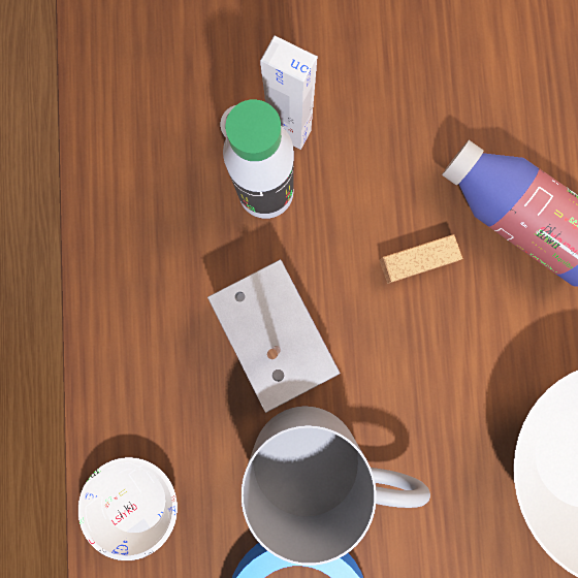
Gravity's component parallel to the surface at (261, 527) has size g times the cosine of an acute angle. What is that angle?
0°
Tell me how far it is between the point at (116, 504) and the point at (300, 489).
13.6 cm
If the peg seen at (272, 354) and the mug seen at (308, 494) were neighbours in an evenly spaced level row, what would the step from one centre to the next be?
8.6 cm
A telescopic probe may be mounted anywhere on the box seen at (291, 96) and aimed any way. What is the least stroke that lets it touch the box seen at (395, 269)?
10.7 cm
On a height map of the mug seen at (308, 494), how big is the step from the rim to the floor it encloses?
7.2 cm
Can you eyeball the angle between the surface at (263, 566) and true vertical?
90°
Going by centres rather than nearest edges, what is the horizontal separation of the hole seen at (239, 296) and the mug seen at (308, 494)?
12.8 cm
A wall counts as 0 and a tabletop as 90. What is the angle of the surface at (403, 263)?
90°
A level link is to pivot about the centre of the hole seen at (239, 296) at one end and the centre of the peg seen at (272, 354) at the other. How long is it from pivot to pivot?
4.4 cm
